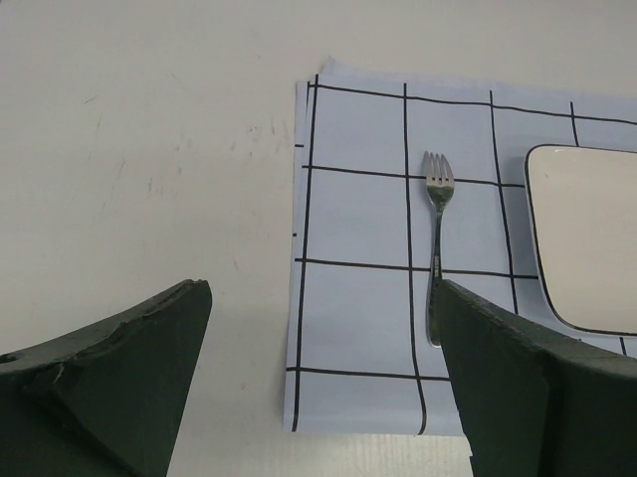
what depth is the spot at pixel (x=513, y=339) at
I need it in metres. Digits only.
0.088
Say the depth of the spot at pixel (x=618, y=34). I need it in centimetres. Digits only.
41.8
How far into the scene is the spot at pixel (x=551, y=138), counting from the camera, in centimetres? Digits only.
35.9
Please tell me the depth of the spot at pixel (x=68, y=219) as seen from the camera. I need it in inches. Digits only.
11.6
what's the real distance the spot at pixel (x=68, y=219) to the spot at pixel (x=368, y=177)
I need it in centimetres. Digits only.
23.8
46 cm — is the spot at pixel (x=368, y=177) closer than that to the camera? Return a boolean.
true
